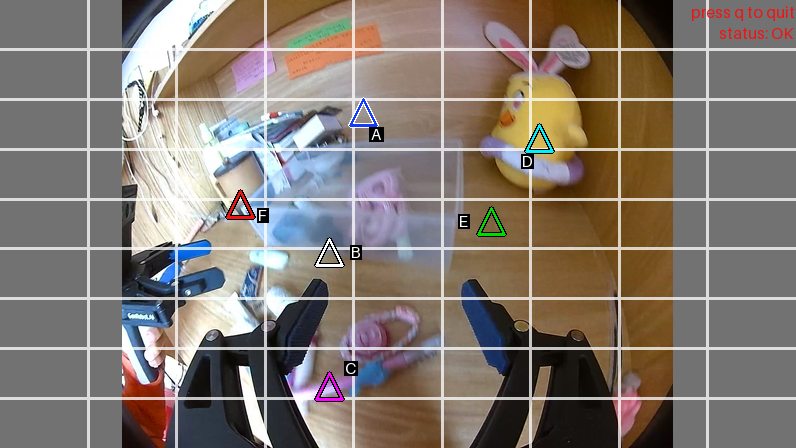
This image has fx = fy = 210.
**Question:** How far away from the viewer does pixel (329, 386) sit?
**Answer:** Approx. 12.3 cm.

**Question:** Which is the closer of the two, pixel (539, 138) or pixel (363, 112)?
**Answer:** Pixel (539, 138).

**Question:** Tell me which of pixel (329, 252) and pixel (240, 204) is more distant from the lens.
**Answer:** Pixel (240, 204).

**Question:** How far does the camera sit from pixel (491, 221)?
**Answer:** Approx. 24.3 cm.

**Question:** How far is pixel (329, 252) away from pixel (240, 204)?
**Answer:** Approx. 23.6 cm.

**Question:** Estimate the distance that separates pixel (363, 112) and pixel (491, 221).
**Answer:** Approx. 31.0 cm.

